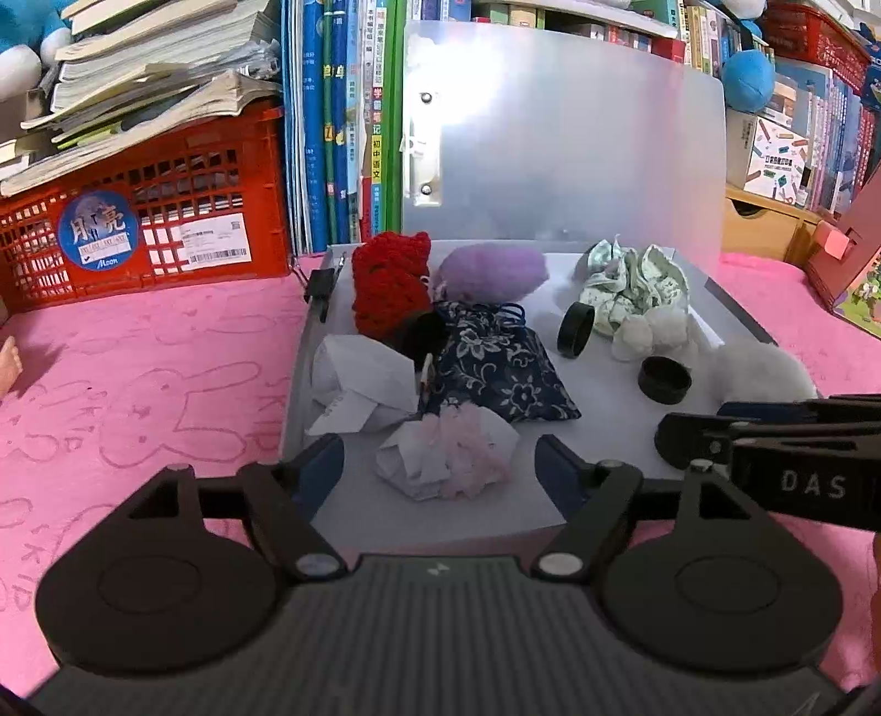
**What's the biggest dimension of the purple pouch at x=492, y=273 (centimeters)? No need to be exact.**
7 centimeters.

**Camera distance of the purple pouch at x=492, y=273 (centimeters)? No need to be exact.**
24 centimeters.

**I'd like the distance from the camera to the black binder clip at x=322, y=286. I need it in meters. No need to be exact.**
0.25 meters.

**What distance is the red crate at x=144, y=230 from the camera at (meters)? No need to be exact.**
0.28 meters.

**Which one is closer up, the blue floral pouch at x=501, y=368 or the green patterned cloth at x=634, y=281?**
The blue floral pouch.

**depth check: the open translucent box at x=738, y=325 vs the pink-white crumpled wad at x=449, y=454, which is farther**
The open translucent box.

